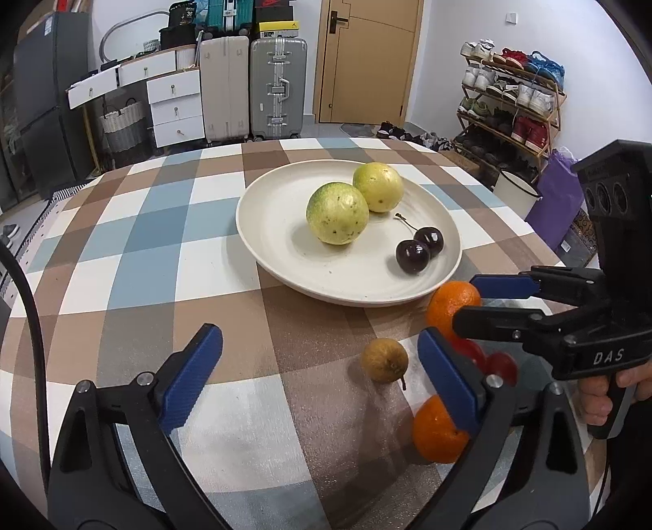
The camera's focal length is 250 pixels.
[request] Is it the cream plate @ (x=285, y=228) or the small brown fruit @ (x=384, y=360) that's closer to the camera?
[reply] The closer one is the small brown fruit.
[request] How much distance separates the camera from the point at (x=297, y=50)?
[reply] About 1377mm from the camera.
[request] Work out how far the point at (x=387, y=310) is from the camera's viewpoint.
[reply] Around 197mm.
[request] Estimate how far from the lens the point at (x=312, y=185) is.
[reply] Maybe 310mm.
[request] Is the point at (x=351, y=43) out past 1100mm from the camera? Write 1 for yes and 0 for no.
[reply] 1
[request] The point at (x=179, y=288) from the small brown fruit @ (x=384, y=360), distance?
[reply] They're about 172mm apart.
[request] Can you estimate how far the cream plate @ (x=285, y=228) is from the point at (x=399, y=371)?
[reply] approx 174mm
